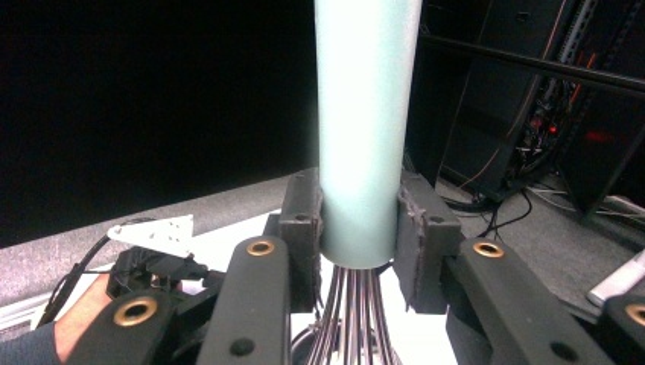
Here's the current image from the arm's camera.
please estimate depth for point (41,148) 1.056 m
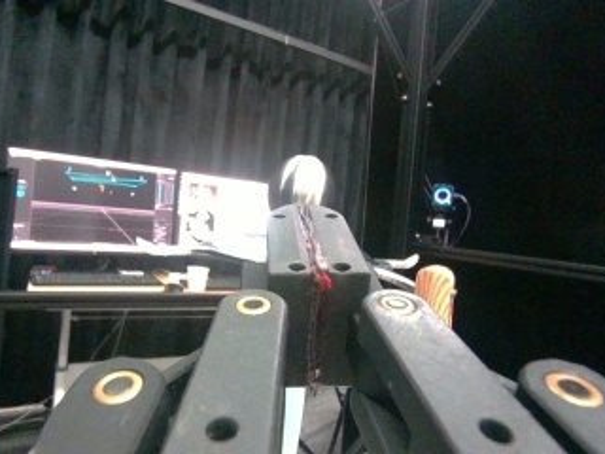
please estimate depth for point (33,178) 1.324 m
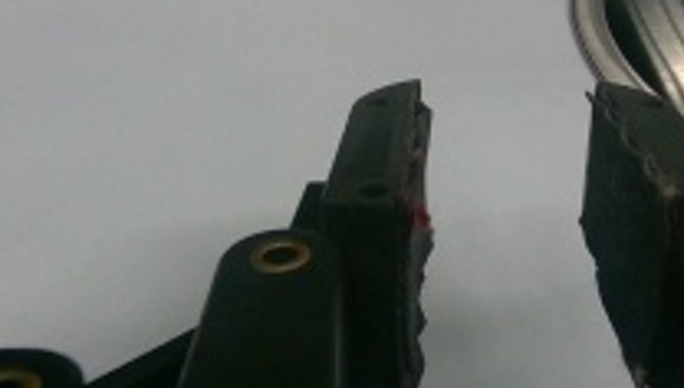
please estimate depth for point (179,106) 0.168 m
